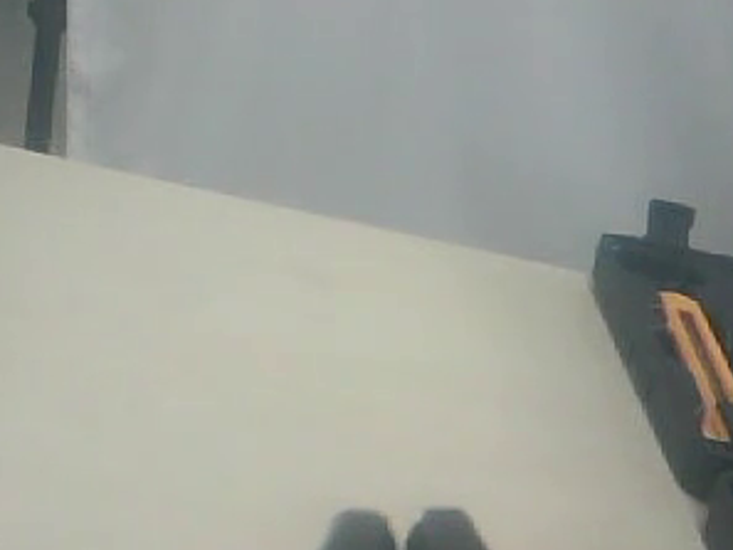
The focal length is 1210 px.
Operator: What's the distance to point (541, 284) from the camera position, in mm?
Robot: 615mm
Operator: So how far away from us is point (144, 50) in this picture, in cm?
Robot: 69.0cm
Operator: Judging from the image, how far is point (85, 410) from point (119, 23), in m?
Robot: 0.316m
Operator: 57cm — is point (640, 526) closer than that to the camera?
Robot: yes
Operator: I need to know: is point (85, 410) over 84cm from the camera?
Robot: no
